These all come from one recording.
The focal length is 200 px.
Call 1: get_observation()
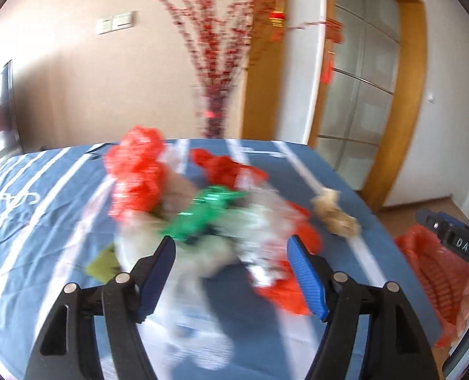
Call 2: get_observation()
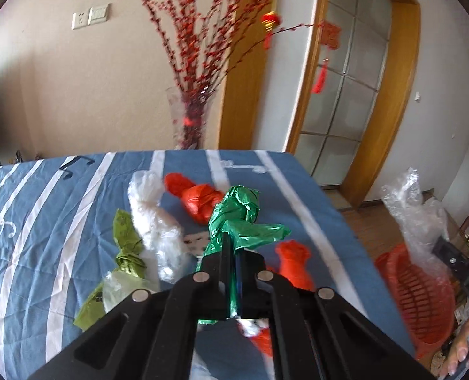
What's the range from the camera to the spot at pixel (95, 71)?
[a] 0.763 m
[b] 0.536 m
[b] 0.536 m
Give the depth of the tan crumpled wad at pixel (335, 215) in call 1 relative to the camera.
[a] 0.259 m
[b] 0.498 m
[a] 0.259 m
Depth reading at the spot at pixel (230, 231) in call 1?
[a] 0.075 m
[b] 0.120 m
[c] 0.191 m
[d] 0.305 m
[c] 0.191 m
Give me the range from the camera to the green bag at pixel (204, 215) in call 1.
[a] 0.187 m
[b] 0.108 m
[a] 0.187 m
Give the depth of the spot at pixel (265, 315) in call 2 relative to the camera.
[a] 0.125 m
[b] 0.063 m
[b] 0.063 m
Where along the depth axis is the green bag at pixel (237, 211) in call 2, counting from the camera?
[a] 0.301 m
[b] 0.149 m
[b] 0.149 m
